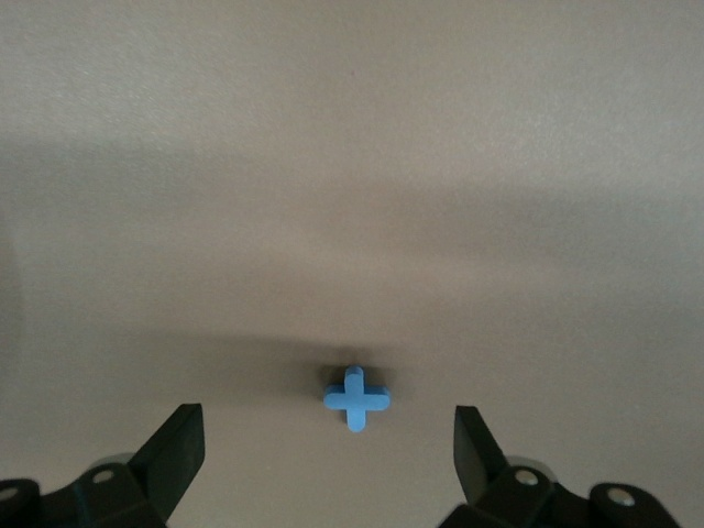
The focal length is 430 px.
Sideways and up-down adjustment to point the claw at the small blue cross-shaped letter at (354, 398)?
10 mm to the right; 1 mm up

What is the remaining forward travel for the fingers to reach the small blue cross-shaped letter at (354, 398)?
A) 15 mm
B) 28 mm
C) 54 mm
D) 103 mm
B

